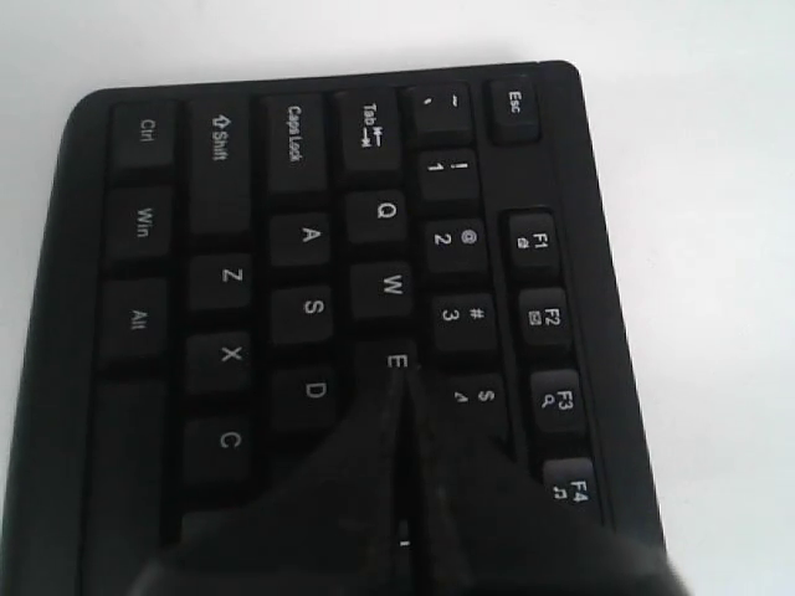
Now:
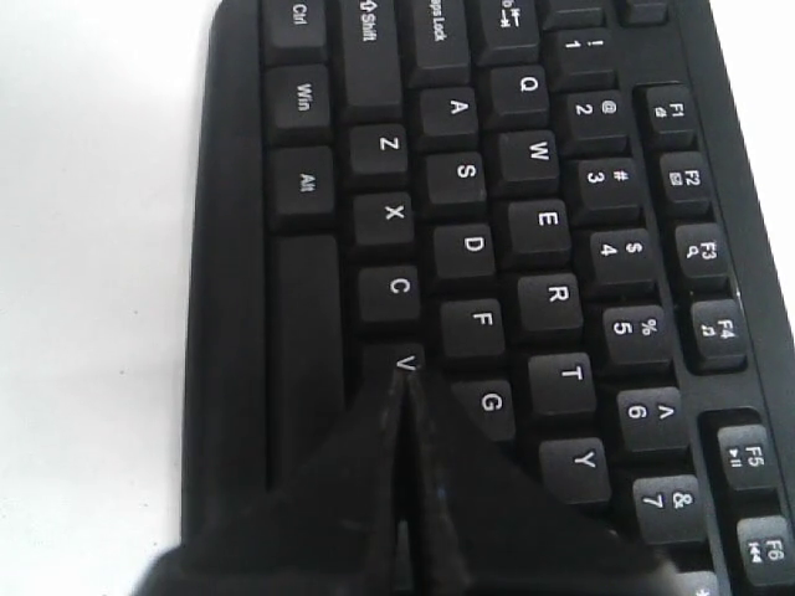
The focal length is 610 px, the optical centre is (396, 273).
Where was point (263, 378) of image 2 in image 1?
[75, 544]
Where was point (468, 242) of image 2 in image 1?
[310, 388]
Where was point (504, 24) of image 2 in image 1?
[365, 143]
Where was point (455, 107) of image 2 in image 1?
[307, 235]
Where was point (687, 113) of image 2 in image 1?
[551, 244]
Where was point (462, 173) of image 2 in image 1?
[309, 309]
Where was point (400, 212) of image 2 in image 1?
[238, 354]
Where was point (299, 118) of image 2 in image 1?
[137, 247]
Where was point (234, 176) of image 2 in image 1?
[65, 309]
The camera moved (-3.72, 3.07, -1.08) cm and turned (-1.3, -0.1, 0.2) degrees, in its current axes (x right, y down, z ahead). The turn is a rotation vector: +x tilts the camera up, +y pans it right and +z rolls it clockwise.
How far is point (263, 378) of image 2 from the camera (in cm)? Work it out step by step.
Same point in image 1: (75, 544)
Lens distortion: small
With the camera's turn undone = (75, 544) rotated by (1.3, 0.1, -0.2) degrees = (80, 528)
Parallax in x = 80 - 263 = -183 px
Pixels from centre = 80 - 396 = -316 px
Depth = (focal length * move right - pixels from centre * move ahead) / parallax = (610 * (-3.72) - (-316) * (-1.08)) / (-183) = (-2269.2 - 341.28) / (-183) = -2610.48 / (-183) = 14.3 cm
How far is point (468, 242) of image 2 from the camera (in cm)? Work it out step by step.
Same point in image 1: (310, 388)
Lens distortion: small
With the camera's turn undone = (310, 388) rotated by (1.3, 0.1, -0.2) degrees = (312, 374)
Parallax in x = 312 - 468 = -156 px
Pixels from centre = 312 - 396 = -84 px
Depth = (focal length * move right - pixels from centre * move ahead) / parallax = (610 * (-3.72) - (-84) * (-1.08)) / (-156) = (-2269.2 - 90.72) / (-156) = -2359.92 / (-156) = 15.1 cm
